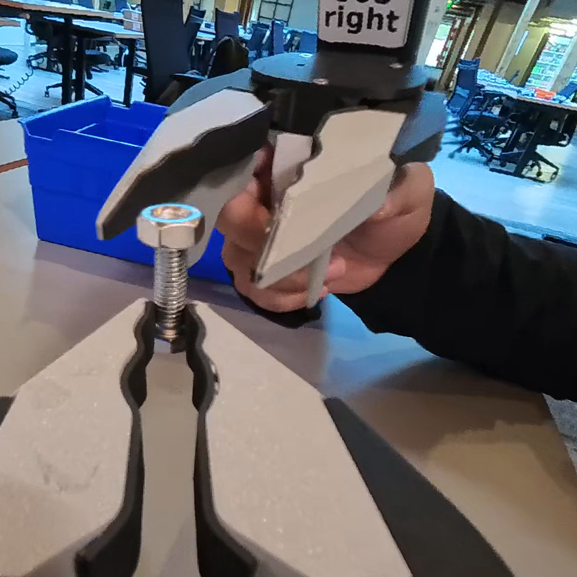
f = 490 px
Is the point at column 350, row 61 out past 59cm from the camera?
no
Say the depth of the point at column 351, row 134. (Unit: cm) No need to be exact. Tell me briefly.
About 18cm.
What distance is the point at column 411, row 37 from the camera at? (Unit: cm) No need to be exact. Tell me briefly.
About 24cm from the camera.
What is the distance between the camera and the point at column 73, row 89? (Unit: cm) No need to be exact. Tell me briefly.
Maybe 434cm.
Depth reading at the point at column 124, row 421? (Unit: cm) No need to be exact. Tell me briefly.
8cm or so.
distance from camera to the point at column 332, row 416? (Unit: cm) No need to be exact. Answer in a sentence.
The depth is 9cm.
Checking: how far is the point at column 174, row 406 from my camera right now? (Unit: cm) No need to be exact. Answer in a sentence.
I'd say 28cm.
